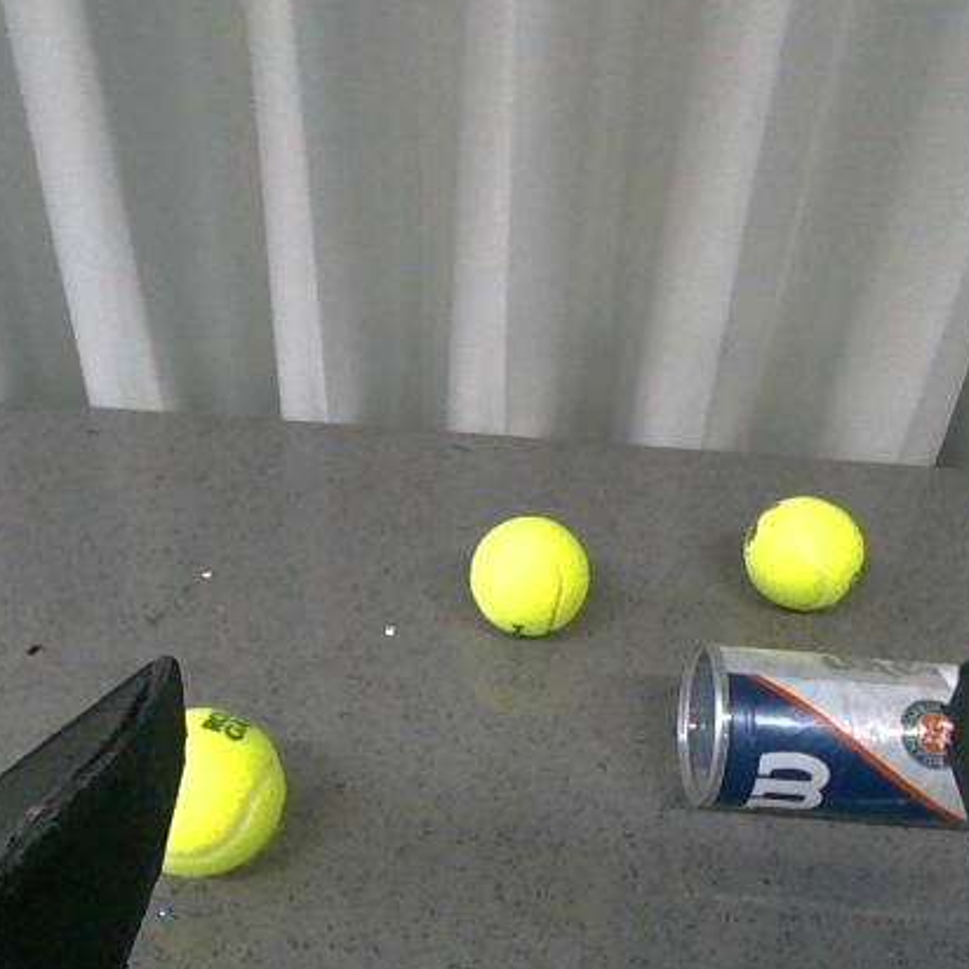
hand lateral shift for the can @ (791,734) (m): 0.122 to the right
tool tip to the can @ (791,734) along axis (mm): 208
